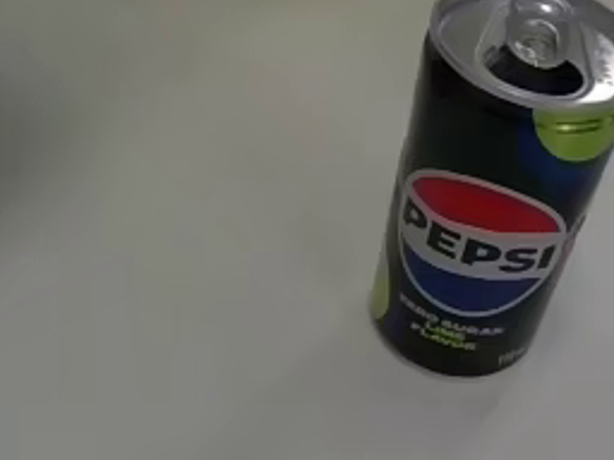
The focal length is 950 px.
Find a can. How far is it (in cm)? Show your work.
Pixel: (504, 176)
Endpoints: (404, 145), (586, 213)
Size in the image = √((586 - 404)² + (213 - 145)²) = 194 px
Physical size ≈ 4.9 cm
Depth = focal length · physical size / size in the image = 950 · 4.9 / 194 = 24.0 cm
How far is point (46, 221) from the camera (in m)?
0.29
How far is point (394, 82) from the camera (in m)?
0.37
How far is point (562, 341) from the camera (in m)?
0.30
